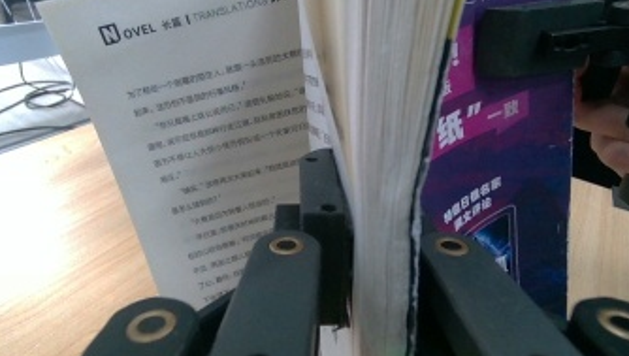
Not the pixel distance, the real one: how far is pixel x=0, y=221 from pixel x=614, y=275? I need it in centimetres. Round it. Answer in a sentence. The distance separating pixel x=0, y=221 and pixel x=614, y=275 is roughly 51 centimetres.
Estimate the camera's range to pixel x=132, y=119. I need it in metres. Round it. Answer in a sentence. From where the picture was taken, pixel x=132, y=119 is about 0.17 metres away.
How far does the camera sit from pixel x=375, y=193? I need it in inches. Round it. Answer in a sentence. Pixel x=375, y=193 lies at roughly 3 inches from the camera.
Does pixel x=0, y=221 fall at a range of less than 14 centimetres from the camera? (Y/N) N.
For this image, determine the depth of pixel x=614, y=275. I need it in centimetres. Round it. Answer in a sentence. Pixel x=614, y=275 sits 33 centimetres from the camera.
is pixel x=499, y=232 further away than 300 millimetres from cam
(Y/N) N.
